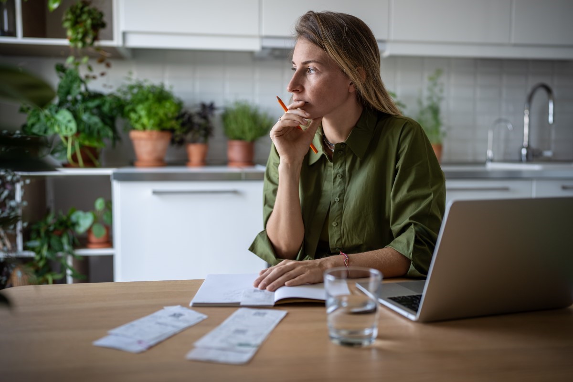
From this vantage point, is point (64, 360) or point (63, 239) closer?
point (64, 360)

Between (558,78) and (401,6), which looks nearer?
(401,6)

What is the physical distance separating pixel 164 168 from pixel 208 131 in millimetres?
448

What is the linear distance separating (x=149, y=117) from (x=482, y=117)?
2098 mm

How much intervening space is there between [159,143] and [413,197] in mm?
1693

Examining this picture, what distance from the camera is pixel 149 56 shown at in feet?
9.82

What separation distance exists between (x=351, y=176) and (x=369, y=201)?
0.33 feet

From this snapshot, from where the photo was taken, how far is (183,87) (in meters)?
3.04

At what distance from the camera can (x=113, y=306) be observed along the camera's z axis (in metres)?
0.95

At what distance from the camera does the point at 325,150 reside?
1606mm

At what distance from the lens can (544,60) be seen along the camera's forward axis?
3.37m

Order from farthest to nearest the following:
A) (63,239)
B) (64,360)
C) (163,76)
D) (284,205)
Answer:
(163,76)
(63,239)
(284,205)
(64,360)

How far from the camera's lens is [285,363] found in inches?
27.7

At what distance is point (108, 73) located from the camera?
9.73 feet

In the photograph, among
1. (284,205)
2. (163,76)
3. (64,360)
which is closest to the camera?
(64,360)

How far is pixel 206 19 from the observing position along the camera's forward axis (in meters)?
2.64

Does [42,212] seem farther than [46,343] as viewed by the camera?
Yes

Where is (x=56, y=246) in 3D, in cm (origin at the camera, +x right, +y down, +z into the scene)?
(-112, 27, 251)

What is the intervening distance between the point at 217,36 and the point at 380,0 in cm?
90

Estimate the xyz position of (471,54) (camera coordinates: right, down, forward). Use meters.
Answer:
(1.04, -0.77, 2.92)

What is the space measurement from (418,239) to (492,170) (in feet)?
5.19

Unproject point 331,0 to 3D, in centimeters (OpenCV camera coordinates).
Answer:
(24, -102, 276)

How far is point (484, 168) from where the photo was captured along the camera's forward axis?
9.66ft
